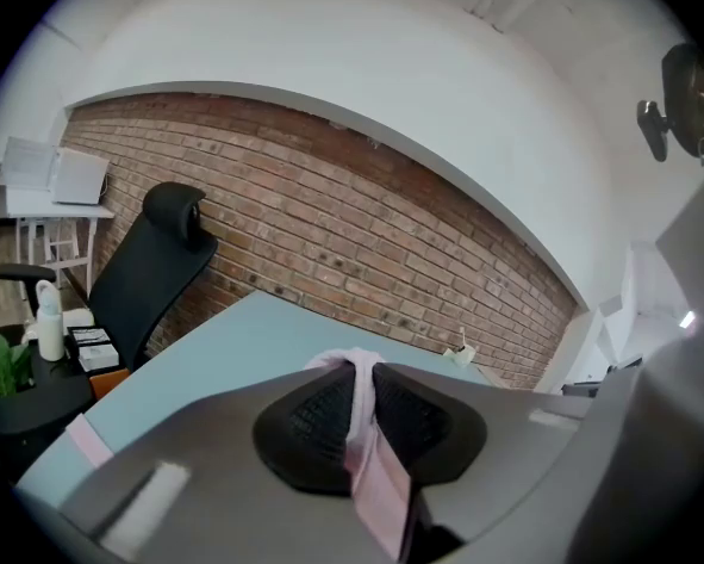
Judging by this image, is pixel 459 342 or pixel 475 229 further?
pixel 459 342

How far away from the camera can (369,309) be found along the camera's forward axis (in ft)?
2.25

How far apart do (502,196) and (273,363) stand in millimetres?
874

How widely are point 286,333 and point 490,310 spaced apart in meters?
0.90

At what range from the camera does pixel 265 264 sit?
0.62 meters

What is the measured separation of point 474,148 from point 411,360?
79.5 centimetres

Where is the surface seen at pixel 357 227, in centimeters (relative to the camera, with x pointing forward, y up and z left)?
(62.5, 19.6, -2.0)

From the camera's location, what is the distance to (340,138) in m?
0.55

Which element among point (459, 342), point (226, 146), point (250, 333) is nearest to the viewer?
point (250, 333)

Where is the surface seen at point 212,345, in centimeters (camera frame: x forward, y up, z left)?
(29.5, -12.5, 27.3)

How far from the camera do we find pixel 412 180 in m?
0.60

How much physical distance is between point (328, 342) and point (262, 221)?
47.5cm

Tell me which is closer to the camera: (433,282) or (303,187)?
(303,187)

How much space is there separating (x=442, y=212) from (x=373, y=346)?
1.885ft

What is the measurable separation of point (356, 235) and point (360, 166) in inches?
10.11

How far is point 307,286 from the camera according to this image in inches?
25.67

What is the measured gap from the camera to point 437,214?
635mm

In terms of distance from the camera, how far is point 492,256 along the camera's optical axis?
0.69 m

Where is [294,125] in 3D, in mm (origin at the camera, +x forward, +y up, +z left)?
(528, 581, 220)

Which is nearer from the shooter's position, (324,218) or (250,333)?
(250,333)

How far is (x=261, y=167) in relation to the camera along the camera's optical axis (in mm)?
553

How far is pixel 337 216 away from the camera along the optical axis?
2.007ft

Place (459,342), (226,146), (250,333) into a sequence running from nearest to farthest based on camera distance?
(250,333) → (226,146) → (459,342)
